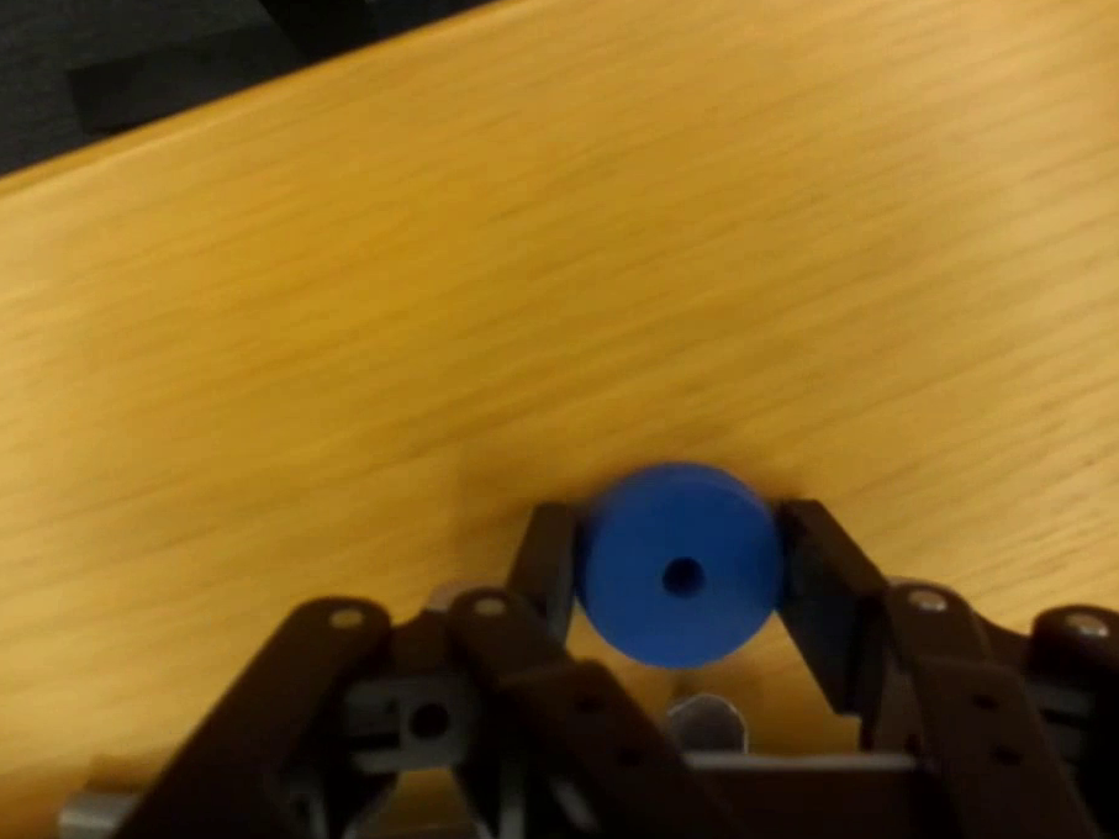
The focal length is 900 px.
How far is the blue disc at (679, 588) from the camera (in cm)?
16.2
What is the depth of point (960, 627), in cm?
11.9
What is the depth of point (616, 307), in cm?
16.1
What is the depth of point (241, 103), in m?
0.15
